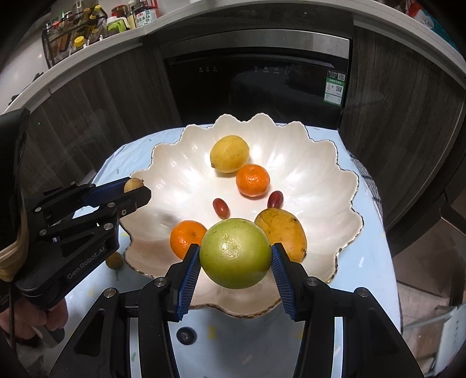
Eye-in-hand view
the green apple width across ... 0.043 m.
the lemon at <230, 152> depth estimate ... 0.241 m.
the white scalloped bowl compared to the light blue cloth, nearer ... The light blue cloth.
